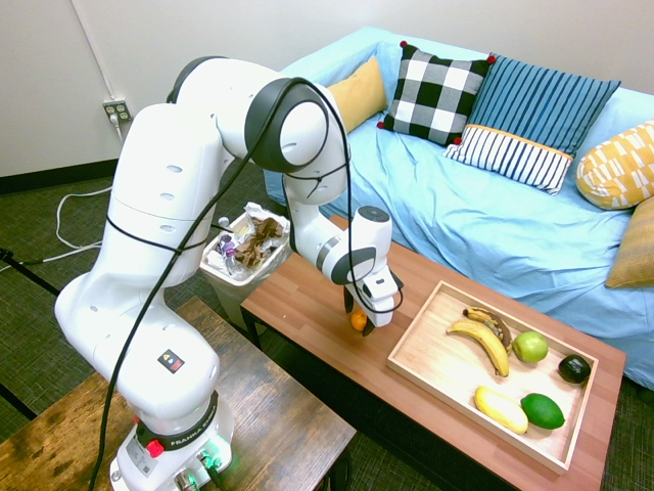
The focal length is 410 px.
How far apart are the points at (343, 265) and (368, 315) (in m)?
0.245
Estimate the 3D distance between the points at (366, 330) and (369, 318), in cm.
5.2
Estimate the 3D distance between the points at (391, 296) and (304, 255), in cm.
22.2
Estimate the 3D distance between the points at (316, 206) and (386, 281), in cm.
33.2
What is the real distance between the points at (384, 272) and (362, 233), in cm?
14.4
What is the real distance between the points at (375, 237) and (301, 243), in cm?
15.1
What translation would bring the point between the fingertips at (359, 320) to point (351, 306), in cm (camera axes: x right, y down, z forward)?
-2.1, -3.5, 1.4
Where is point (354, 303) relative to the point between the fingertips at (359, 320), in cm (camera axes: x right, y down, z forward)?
-1.3, -4.4, 1.3
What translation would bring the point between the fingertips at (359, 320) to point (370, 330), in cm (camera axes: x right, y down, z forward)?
2.5, 1.8, -4.2
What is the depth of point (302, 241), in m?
0.842
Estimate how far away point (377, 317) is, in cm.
93.0
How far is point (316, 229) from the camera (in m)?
0.843
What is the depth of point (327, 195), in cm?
61.7
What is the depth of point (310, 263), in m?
0.855
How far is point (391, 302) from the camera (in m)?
0.913
